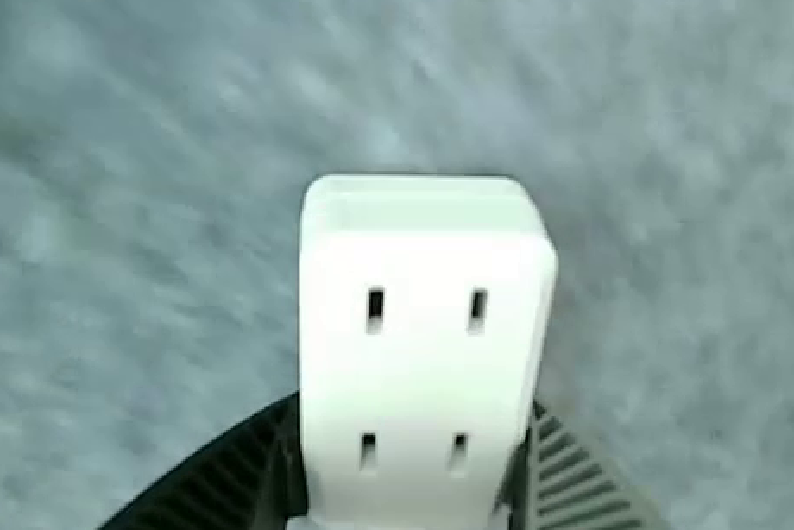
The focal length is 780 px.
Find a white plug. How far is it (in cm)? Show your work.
Location: (428, 271)
Opposite edges: (301, 354), (539, 359)
Size in the image = √((539 - 301)² + (359 - 354)²) = 238 px
Actual size ≈ 3.0 cm
Depth = focal length · actual size / size in the image = 780 · 3.0 / 238 = 9.8 cm
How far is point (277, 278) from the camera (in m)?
0.107
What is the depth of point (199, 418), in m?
0.121
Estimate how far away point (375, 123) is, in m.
0.096
